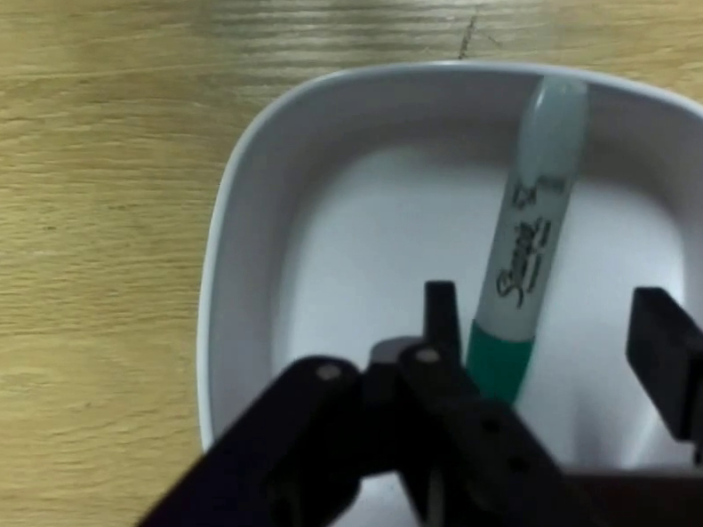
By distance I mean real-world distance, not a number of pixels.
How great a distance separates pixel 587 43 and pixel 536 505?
215mm

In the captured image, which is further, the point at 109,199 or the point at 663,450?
the point at 109,199

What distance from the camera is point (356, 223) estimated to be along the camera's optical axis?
0.26 meters

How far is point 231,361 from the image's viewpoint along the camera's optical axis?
0.23 m

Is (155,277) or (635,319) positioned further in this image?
(155,277)

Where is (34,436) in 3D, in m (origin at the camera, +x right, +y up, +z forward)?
(-0.133, -0.073, 0.290)

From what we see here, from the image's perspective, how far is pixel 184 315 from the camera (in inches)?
10.89

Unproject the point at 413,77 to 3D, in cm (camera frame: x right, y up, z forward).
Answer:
(1.9, 5.7, 19.9)

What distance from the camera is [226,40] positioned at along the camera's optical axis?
0.866 ft

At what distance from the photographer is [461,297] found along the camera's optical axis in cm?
25.9

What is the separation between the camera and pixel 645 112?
0.659 ft

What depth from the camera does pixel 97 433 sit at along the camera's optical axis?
286 millimetres

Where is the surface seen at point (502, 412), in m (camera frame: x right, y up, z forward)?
(0.023, -0.023, 0.099)

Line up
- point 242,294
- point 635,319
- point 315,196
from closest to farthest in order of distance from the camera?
point 635,319, point 242,294, point 315,196

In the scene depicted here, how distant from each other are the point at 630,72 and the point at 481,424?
0.20 metres

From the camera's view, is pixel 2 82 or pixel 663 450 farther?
pixel 2 82

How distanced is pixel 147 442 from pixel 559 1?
245mm

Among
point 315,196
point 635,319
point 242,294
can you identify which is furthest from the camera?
point 315,196

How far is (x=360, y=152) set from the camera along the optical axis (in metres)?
0.26

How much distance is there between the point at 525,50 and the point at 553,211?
83 millimetres

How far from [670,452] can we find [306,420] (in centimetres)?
19.3

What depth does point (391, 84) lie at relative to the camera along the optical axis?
0.673 ft

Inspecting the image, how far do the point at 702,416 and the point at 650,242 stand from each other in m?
0.13
